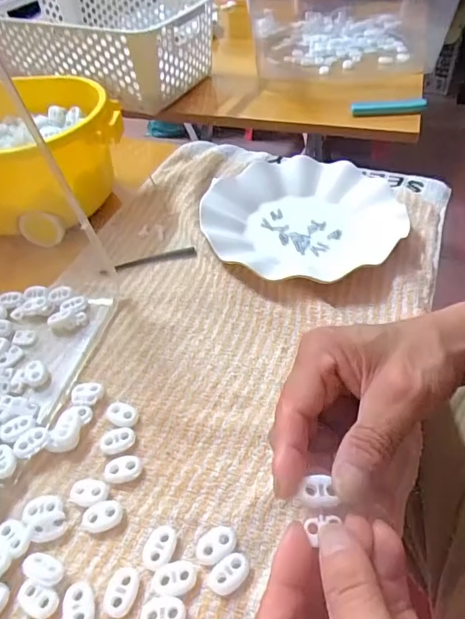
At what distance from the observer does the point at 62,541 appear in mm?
286

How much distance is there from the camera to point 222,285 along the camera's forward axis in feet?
1.353

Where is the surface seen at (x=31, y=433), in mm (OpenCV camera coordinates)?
(-128, 78, 317)

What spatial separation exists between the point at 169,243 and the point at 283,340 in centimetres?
15.9

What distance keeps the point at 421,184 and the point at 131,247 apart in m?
0.306

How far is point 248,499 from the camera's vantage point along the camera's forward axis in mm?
291

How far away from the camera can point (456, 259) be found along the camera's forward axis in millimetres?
1236

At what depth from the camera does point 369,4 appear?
0.975 metres

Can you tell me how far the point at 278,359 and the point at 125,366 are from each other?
0.114m

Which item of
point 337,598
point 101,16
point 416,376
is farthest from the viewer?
point 101,16

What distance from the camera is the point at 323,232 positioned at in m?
0.450

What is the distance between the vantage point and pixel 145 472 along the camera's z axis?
30.8cm

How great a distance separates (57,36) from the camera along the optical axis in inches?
24.67

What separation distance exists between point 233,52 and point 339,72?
246 mm

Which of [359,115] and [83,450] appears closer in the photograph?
[83,450]

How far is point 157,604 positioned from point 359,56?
791 millimetres

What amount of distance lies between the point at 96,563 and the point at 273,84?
0.650 m

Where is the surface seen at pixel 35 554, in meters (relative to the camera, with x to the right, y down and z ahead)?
(-0.107, 0.132, 0.273)

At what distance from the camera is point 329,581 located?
0.667 feet

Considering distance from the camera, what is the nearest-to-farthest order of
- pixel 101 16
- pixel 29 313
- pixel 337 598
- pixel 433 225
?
pixel 337 598 < pixel 29 313 < pixel 433 225 < pixel 101 16

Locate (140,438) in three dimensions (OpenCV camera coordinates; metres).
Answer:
(-0.060, 0.084, 0.325)

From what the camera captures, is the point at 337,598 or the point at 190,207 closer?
the point at 337,598

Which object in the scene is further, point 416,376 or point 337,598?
point 416,376
